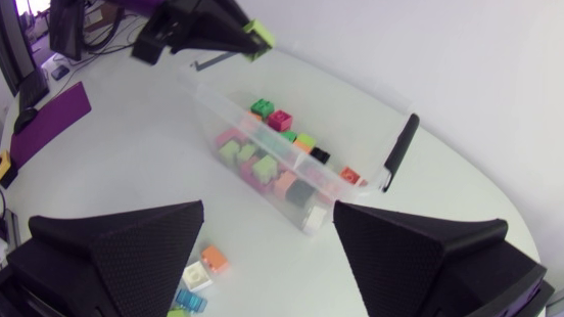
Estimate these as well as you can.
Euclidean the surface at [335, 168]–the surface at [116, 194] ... 0.394 m.
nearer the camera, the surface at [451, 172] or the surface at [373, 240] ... The surface at [373, 240].
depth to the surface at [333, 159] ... 0.407 m.
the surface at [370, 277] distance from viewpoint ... 0.073 m.
